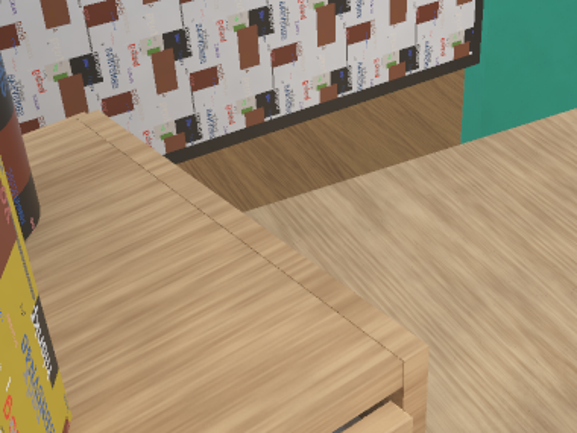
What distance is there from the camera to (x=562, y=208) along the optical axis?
0.876 metres

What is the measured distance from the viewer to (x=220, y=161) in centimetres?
255.4

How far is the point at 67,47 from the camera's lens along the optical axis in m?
0.625

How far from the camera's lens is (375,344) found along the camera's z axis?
362mm

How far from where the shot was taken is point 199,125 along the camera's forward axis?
27.63 inches

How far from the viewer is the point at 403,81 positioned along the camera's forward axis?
2.560ft

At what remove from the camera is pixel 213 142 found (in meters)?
0.715

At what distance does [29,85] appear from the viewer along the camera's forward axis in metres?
0.624
